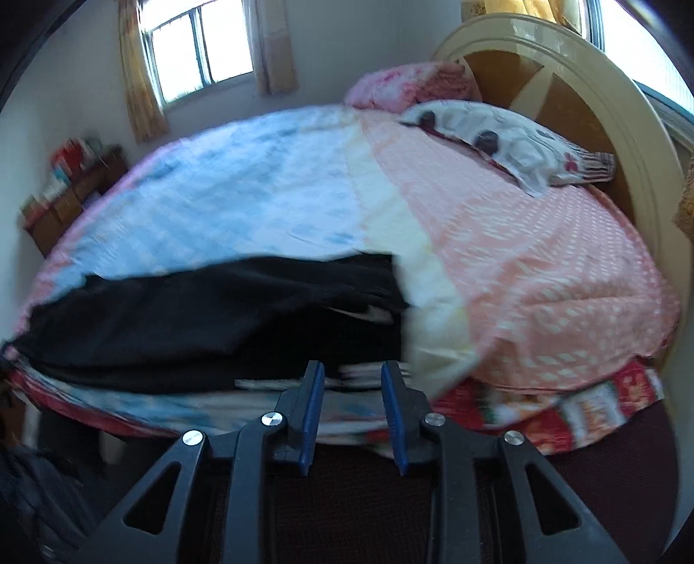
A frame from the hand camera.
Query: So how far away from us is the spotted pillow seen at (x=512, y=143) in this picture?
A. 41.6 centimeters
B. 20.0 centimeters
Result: A. 41.6 centimeters
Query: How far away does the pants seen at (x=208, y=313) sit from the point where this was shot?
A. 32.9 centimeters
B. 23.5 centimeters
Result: B. 23.5 centimeters
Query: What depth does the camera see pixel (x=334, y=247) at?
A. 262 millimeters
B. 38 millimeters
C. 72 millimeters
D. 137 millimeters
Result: A. 262 millimeters
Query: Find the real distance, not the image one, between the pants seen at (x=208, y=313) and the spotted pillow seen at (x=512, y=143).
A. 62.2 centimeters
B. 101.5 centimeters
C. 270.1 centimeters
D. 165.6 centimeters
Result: A. 62.2 centimeters
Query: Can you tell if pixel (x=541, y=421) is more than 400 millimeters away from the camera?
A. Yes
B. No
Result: B. No
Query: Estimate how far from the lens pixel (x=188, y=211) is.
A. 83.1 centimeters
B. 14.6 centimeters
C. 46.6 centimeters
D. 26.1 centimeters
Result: C. 46.6 centimeters
